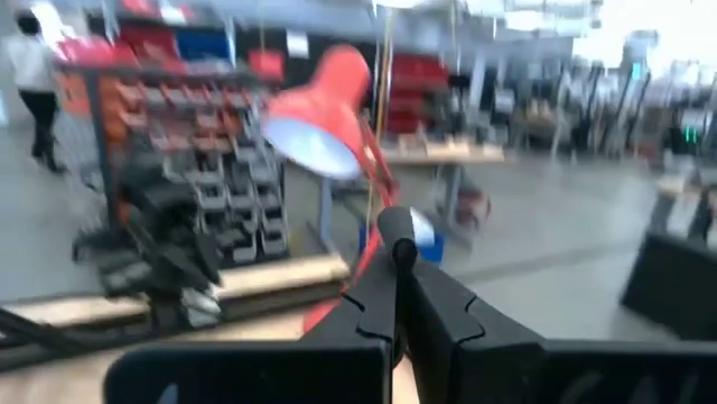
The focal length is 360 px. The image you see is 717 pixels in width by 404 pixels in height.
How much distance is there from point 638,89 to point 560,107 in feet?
3.42

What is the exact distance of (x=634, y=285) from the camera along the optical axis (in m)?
2.19

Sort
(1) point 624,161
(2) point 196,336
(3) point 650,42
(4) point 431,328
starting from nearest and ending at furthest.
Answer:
(4) point 431,328 < (2) point 196,336 < (3) point 650,42 < (1) point 624,161

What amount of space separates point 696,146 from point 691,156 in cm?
14.2

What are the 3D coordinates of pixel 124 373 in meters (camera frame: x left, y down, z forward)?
(0.023, 0.017, 0.035)

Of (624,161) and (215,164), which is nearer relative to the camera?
(215,164)

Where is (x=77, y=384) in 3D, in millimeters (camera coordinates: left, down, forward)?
(401, 256, 508)

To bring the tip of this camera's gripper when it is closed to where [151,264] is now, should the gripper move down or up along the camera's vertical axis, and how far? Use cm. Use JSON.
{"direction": "down", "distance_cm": 5.4}

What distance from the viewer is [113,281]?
413 mm

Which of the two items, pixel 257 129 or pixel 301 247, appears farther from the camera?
pixel 301 247

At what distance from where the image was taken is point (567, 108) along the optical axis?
543.9cm

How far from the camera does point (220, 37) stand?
3.56 m

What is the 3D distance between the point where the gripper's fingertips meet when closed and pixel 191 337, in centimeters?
61.7

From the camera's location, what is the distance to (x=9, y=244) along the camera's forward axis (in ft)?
7.78

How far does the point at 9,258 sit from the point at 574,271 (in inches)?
148.87

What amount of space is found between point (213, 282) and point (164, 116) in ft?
6.14

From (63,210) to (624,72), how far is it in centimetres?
692.8

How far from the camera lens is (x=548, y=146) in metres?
5.62

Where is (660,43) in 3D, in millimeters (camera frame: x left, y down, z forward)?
(-4046, -2161, 4826)

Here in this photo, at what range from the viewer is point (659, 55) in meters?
4.86

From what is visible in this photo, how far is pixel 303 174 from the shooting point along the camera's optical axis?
4.24 metres

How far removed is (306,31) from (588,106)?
14.065 feet

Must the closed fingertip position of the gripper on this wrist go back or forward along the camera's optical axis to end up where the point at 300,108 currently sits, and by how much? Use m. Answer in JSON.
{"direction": "forward", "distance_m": 0.244}

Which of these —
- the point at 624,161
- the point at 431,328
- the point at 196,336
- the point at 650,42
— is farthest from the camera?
the point at 624,161

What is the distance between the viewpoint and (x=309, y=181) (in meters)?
4.02

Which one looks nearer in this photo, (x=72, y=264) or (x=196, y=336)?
(x=196, y=336)

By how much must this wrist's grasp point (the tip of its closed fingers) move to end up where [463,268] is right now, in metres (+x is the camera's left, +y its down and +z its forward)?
(-0.726, 0.445, 2.473)
